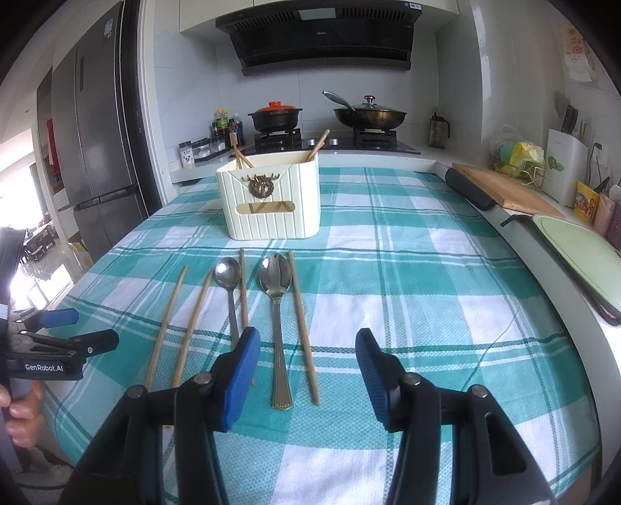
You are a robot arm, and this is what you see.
camera range to point (130, 167) - 77.0 cm.
farther from camera (point (441, 270) vs point (274, 85)) - Point (274, 85).
point (121, 269) depth estimate - 36.6 cm.
range to point (311, 209) - 37.1 cm.
nearest to cam (point (214, 180)|point (448, 336)) - Point (448, 336).
direct distance point (274, 85)–point (121, 269) - 125.3 cm.
straight-line distance point (311, 209) to point (441, 270) - 21.9 cm.
